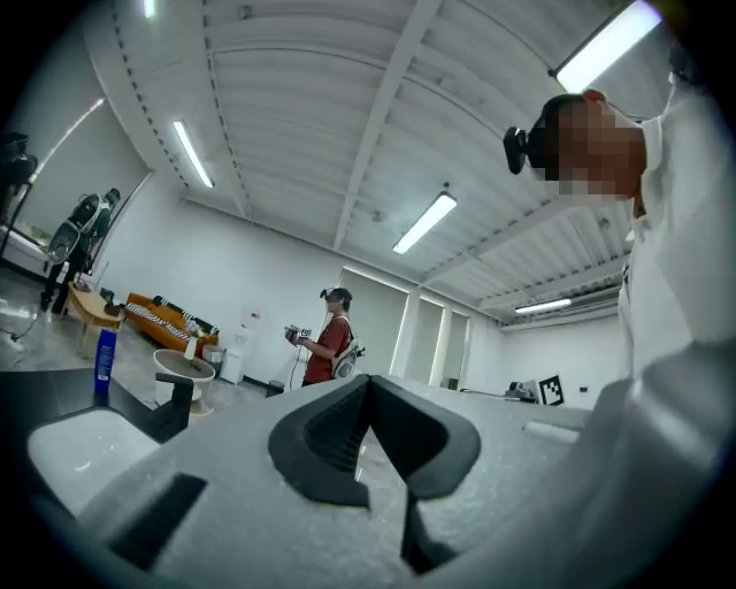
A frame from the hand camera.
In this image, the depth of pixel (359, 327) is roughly 3.4 metres.
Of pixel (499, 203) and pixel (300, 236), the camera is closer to pixel (499, 203).
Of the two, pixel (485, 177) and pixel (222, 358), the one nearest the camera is pixel (485, 177).
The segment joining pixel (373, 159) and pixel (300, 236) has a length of 2.1 metres.
